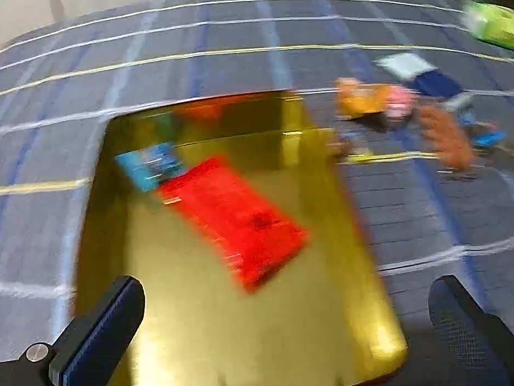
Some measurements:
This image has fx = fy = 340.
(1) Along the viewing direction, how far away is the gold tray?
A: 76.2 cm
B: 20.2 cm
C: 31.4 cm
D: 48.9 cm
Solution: B
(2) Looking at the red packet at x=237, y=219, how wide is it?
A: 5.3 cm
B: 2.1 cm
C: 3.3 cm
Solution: A
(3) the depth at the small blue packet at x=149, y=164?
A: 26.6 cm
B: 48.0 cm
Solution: A
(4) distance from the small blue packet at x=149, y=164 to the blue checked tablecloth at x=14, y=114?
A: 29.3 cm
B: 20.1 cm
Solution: A
